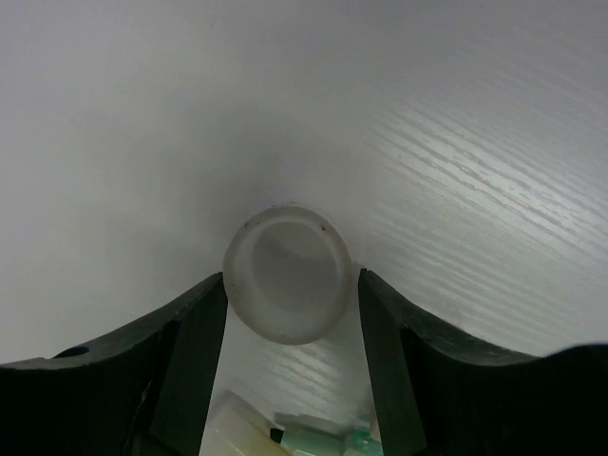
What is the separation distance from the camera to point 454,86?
138 mm

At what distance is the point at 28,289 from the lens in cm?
17.6

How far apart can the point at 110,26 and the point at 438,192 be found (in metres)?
0.148

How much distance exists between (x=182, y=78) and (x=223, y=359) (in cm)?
12.1

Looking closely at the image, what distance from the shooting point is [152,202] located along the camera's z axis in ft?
0.528

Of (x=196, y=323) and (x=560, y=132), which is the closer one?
(x=196, y=323)

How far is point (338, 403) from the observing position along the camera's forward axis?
0.536ft

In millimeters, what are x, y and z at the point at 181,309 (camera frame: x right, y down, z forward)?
(-34, 21, 102)

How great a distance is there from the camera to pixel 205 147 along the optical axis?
15.4 cm

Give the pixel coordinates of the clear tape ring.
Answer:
[287, 275]

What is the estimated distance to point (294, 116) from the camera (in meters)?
0.148

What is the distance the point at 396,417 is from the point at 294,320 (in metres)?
0.072

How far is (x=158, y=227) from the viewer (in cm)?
16.2

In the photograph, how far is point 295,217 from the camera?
0.151m

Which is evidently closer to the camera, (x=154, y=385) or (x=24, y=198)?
(x=154, y=385)

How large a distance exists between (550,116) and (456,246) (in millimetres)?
58

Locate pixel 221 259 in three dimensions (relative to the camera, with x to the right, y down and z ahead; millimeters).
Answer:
(-36, 12, 161)

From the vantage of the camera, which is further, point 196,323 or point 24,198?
point 24,198
